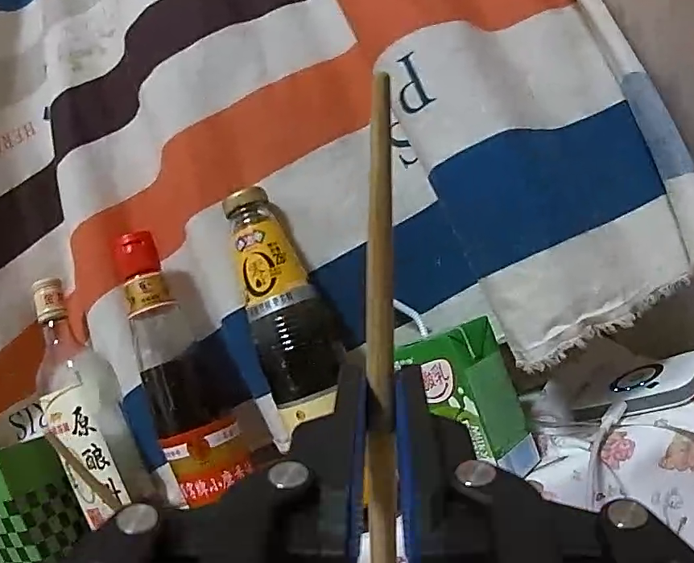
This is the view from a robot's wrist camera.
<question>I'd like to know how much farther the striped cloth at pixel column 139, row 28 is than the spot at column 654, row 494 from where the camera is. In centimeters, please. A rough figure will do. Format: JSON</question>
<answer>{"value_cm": 11}</answer>
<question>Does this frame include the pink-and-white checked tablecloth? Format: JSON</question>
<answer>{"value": false}</answer>
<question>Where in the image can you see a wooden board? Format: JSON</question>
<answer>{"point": null}</answer>
